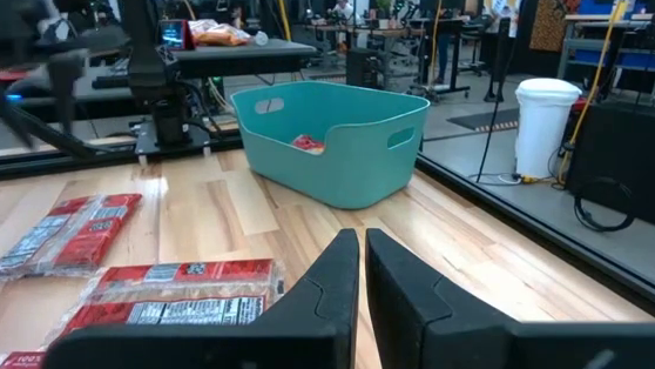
<question>From pixel (580, 270), how far is the basket located at (331, 140)? I need it in millimetres.</question>
<answer>About 293 millimeters</answer>
<question>depth from camera for the basket located at (331, 140)
I need it in millimetres.</question>
<answer>About 452 millimeters</answer>
<question>Out of pixel (182, 228) and pixel (540, 64), which is closer in?</question>
<answer>Pixel (182, 228)</answer>
<question>Estimate the camera's range to pixel (580, 270). I need it in millimetres.</question>
<answer>About 381 millimeters</answer>
<question>I'd like the distance from the camera to pixel (595, 145). I need it in millimetres.</question>
<answer>About 2058 millimeters</answer>
<question>Checking: how far is pixel (594, 18) from my camera right now? I need it in millimetres.</question>
<answer>About 2695 millimeters</answer>
